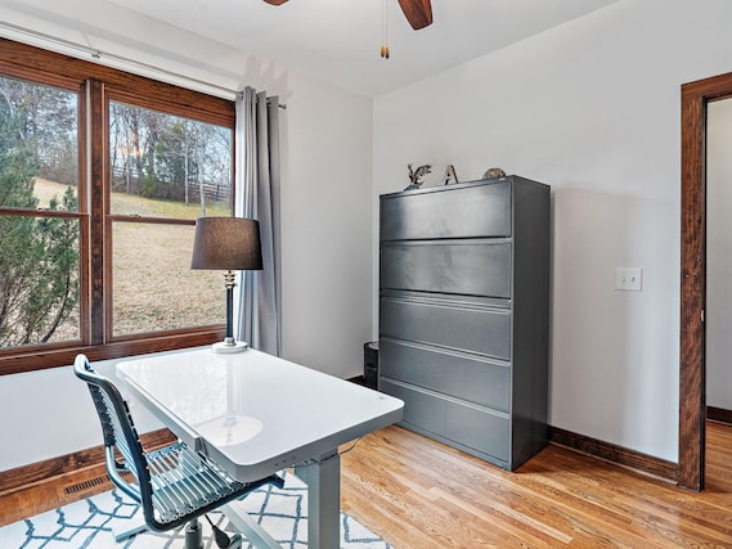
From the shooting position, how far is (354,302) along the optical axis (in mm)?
3667

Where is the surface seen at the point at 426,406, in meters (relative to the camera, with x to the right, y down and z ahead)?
(0.39, 0.86, 2.81)

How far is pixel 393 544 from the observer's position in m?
1.80

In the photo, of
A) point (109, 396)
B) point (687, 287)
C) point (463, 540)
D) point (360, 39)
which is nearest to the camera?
point (109, 396)

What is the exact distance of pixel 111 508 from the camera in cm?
200

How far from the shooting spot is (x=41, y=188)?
7.24ft

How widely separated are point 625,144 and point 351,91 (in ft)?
6.90

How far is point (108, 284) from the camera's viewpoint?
2.40 metres

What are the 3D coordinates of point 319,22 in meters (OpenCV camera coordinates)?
(-0.27, -1.49, 2.55)

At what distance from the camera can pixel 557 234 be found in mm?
2691

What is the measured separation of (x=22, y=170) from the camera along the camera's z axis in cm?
215

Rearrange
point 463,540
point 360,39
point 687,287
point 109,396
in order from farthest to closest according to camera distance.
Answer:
1. point 360,39
2. point 687,287
3. point 463,540
4. point 109,396

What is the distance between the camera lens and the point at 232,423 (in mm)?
1238

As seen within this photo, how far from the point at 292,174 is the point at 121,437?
7.52 ft

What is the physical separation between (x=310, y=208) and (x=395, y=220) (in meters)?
0.76

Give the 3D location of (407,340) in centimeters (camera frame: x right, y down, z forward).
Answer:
(27, 44, 291)

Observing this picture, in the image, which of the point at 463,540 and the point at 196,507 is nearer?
the point at 196,507

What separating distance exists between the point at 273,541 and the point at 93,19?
2.68 meters

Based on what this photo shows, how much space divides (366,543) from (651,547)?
3.81 ft

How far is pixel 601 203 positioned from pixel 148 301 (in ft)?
8.96

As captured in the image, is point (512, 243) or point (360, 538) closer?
point (360, 538)

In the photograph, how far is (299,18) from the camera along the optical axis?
2.51m

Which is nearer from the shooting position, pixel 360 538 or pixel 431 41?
pixel 360 538
